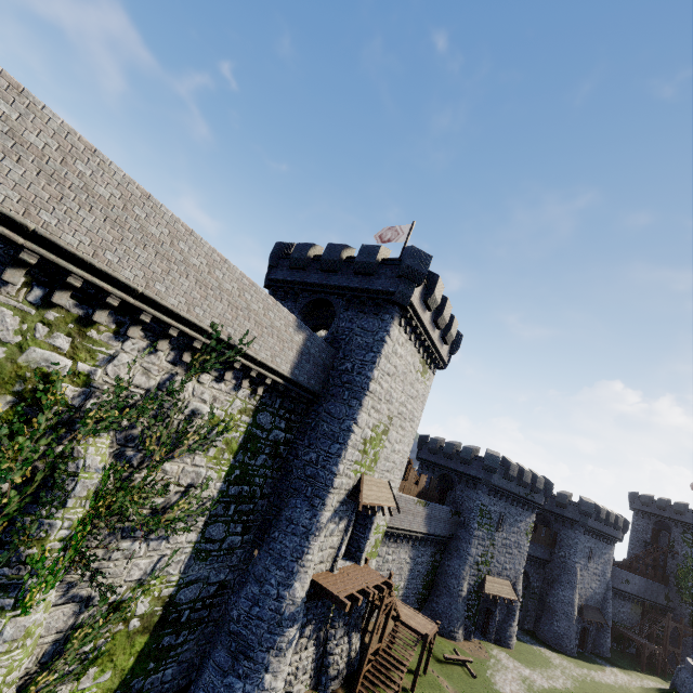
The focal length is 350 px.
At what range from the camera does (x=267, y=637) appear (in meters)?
14.3

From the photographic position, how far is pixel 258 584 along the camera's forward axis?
15219mm

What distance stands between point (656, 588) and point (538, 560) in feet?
84.4

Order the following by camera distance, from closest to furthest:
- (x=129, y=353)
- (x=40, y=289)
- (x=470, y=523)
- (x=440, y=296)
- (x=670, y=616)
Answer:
1. (x=40, y=289)
2. (x=129, y=353)
3. (x=440, y=296)
4. (x=470, y=523)
5. (x=670, y=616)

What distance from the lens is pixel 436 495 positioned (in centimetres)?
3372

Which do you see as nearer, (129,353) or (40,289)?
(40,289)

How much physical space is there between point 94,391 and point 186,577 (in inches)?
354

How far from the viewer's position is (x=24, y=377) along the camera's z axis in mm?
8625

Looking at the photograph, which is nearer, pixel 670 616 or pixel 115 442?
pixel 115 442

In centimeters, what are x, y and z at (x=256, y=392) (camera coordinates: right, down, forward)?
(-395, 201, 1512)

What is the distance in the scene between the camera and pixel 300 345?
1645 cm

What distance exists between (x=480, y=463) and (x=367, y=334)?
25.2 m

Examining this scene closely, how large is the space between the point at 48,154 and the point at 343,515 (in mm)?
17833

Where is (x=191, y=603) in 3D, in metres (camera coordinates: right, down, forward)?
(-6.46, 10.69, 14.41)

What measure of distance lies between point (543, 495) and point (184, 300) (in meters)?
43.5

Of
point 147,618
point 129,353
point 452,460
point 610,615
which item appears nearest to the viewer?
point 129,353

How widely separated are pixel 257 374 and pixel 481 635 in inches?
1528

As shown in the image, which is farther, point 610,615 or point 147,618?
point 610,615

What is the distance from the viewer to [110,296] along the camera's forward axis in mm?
9547

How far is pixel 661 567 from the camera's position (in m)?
55.1

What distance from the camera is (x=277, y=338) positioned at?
15.1 m

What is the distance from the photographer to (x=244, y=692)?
538 inches

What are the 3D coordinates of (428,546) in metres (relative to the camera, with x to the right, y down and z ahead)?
(7.78, 19.01, 32.97)
